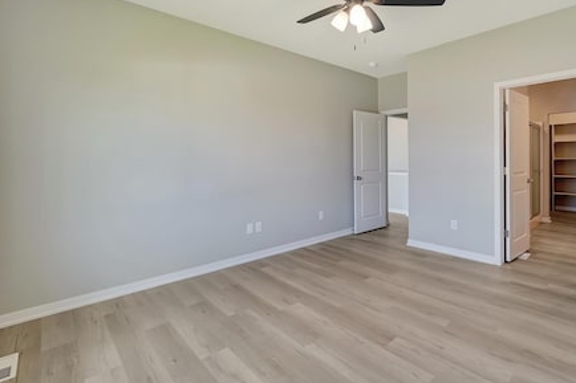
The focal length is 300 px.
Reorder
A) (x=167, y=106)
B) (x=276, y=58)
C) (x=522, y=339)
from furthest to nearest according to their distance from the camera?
1. (x=276, y=58)
2. (x=167, y=106)
3. (x=522, y=339)

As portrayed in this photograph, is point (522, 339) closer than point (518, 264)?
Yes

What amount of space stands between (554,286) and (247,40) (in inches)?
162

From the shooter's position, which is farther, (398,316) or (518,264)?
(518,264)

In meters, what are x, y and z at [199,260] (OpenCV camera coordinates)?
(-0.91, 0.71, 3.45)

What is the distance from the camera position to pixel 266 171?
389 centimetres

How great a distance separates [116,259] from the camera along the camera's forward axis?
2.97 metres

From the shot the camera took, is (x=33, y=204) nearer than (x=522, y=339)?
No

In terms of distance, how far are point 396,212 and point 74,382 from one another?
6328 millimetres

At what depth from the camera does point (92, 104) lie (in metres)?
2.74

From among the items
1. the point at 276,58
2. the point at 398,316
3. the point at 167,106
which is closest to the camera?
the point at 398,316

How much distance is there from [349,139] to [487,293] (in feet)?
9.39

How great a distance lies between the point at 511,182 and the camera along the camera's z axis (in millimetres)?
3305

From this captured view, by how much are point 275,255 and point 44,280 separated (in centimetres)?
221

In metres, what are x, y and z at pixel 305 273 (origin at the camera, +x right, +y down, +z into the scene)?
(0.22, 0.85, 3.34)

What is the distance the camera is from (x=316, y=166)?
4.41 m

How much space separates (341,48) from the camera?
375 centimetres

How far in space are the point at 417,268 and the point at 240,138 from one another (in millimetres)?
2497

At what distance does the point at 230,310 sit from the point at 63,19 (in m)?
2.77

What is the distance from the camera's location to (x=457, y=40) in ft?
11.0

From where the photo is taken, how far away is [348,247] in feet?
13.9

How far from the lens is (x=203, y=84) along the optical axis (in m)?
3.29

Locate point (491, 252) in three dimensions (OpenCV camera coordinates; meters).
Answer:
(2.35, 0.68, 3.35)
